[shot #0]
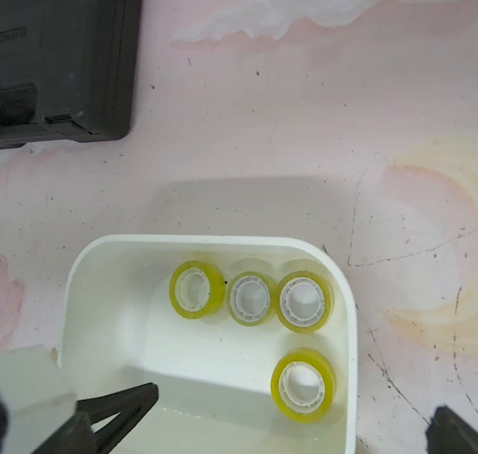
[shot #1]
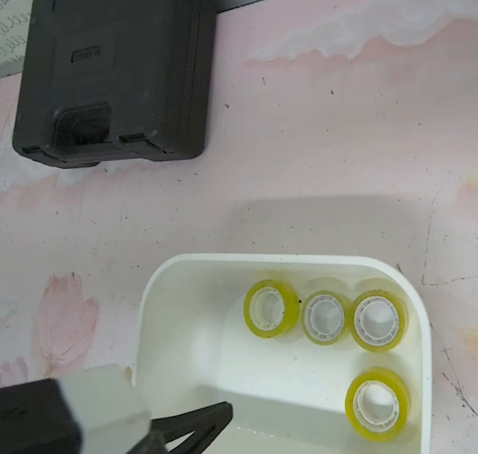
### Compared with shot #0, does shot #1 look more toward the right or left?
left

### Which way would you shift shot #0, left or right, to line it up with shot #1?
right

